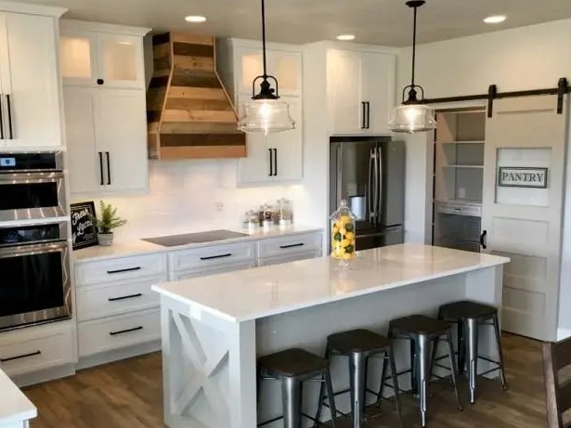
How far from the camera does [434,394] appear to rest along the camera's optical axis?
417 cm

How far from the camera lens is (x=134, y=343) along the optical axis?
4813mm

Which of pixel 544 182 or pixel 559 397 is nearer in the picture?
pixel 559 397

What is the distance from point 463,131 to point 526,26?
1.20m

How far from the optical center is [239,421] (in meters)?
3.06

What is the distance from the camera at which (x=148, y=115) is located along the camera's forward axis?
5.19 meters

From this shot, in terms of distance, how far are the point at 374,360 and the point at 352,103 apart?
2.77 m

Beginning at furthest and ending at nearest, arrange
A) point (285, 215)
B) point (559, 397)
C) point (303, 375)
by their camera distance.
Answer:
point (285, 215), point (303, 375), point (559, 397)

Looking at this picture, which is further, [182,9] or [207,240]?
[207,240]

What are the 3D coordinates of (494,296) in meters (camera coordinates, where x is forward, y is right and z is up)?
(4.35, 1.47, -0.58)

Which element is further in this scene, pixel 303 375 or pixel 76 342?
pixel 76 342

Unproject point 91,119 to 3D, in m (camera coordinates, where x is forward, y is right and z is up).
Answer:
(4.70, -1.49, 0.73)

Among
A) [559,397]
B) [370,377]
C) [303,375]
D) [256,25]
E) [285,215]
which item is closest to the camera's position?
[559,397]

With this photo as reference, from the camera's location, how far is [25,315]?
4.21 metres

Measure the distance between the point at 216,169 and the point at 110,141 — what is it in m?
1.27

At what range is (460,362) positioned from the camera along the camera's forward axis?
174 inches

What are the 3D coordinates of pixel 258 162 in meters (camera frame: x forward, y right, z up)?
(5.75, -0.25, 0.48)

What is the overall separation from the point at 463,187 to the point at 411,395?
2642 mm

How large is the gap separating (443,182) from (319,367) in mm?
3443

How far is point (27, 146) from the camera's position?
4.12 m

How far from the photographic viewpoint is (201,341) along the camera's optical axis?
3.33m

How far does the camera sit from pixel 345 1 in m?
4.10

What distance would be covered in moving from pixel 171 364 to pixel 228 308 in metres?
0.74
